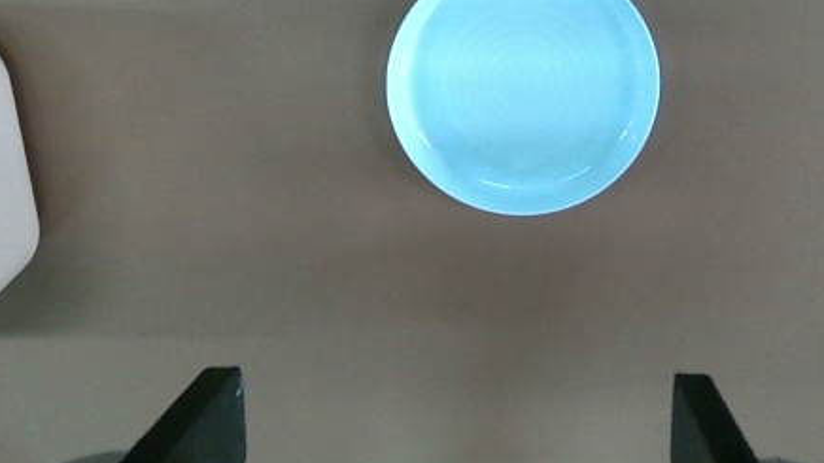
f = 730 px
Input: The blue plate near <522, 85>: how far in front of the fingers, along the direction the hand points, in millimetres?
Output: roughly 353 millimetres
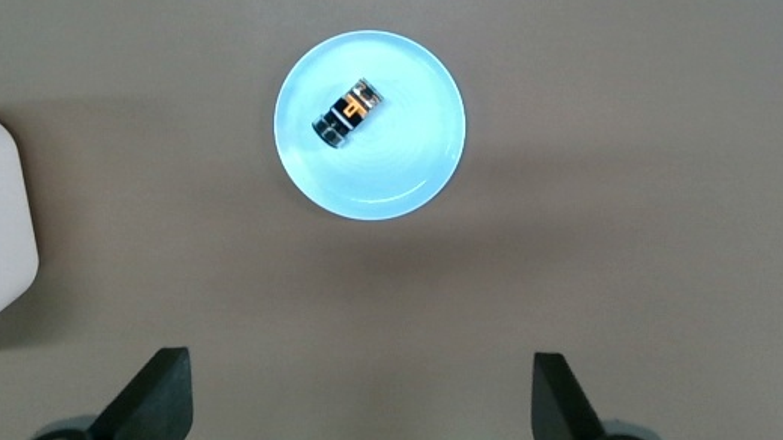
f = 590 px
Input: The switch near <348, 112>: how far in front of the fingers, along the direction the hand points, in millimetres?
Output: roughly 387 millimetres
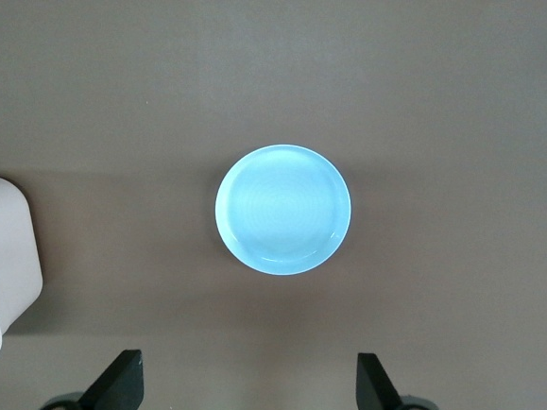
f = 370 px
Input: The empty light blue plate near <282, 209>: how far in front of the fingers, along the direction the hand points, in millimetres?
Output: roughly 357 millimetres
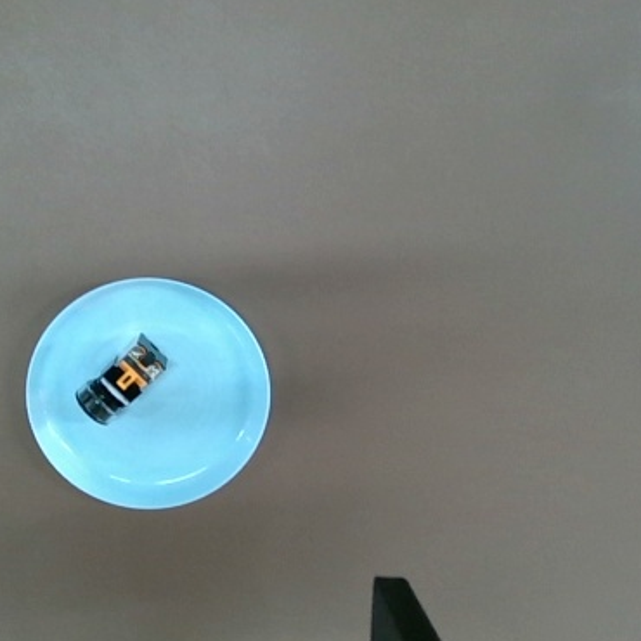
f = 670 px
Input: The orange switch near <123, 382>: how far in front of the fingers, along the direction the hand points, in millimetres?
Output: roughly 326 millimetres
